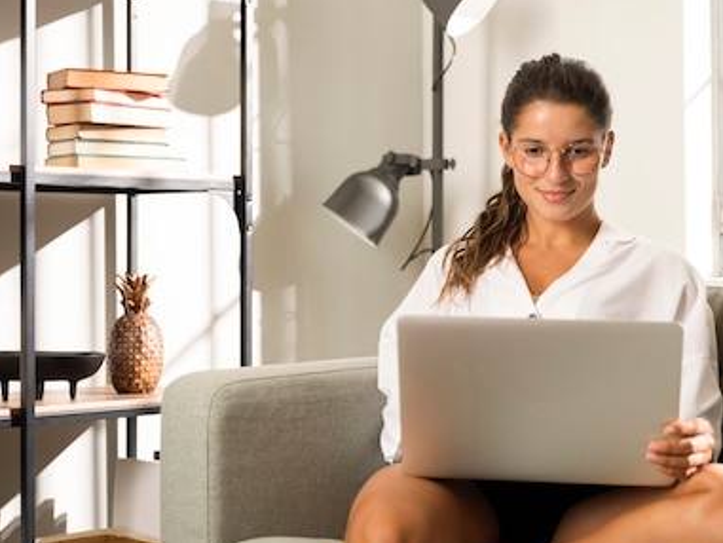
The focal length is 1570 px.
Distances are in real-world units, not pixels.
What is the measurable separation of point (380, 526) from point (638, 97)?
203cm

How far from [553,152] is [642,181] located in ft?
4.80

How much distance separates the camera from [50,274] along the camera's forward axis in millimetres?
3523

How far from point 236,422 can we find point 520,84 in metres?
0.69

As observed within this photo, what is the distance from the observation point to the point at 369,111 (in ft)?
13.7

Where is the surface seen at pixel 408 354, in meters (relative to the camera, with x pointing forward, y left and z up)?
(2.09, -0.06, -0.11)

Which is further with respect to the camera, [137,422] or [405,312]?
[137,422]

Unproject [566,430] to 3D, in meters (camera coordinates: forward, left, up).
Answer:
(2.06, -0.27, -0.21)

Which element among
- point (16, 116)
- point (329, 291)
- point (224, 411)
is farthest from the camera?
point (329, 291)

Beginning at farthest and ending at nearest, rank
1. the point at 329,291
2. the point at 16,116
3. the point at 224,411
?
the point at 329,291
the point at 16,116
the point at 224,411

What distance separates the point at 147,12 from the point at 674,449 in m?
2.06

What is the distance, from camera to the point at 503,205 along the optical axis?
2.55 metres

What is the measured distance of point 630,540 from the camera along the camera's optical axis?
2062 millimetres

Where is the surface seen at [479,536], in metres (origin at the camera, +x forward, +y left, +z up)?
(2.19, -0.16, -0.37)

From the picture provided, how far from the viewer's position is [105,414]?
3149 millimetres

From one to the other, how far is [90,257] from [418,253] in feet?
3.35

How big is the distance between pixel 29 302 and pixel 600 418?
1367 millimetres

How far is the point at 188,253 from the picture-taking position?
3.79m

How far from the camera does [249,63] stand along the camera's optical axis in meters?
3.52

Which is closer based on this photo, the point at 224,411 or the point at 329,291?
the point at 224,411

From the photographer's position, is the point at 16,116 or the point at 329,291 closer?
the point at 16,116

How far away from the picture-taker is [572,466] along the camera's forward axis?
2083mm

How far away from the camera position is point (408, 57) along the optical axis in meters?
4.28
